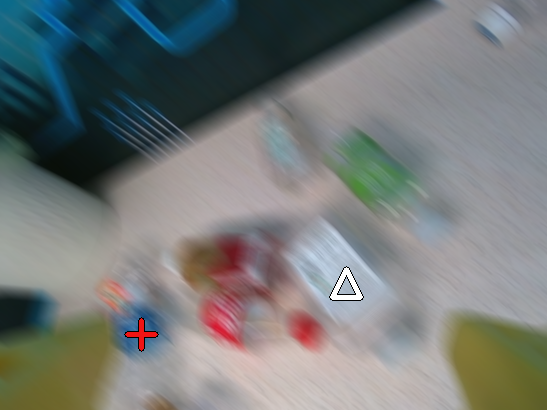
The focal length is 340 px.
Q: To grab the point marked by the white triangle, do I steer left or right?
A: right
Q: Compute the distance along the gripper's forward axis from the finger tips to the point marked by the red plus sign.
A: 254 mm
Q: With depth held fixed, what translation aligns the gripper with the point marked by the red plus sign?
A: 180 mm to the left, 275 mm down
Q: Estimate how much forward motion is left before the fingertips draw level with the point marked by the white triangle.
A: 190 mm
